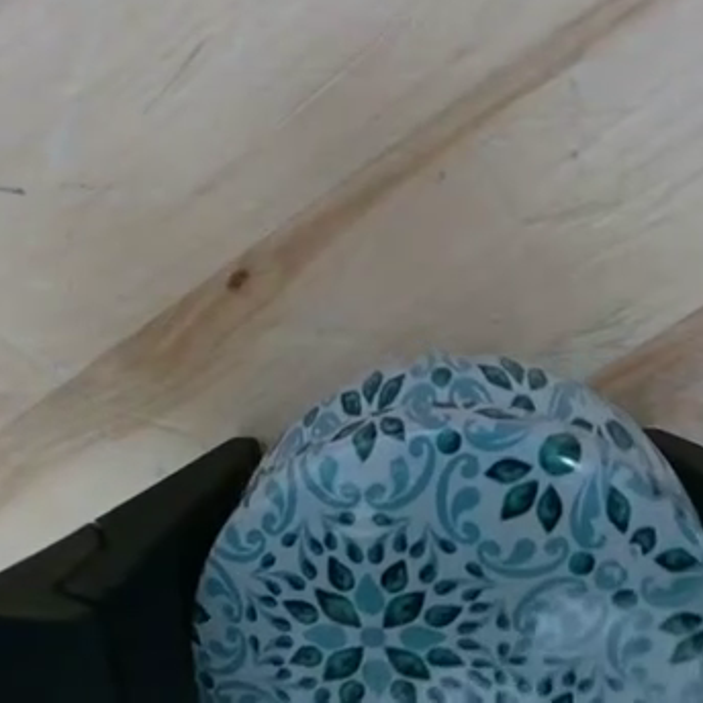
Query: Tell me the distance from the camera to the patterned tin at pixel (x=464, y=563). Report lengths in cm. Answer in JSON.
Result: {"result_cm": 7.3}
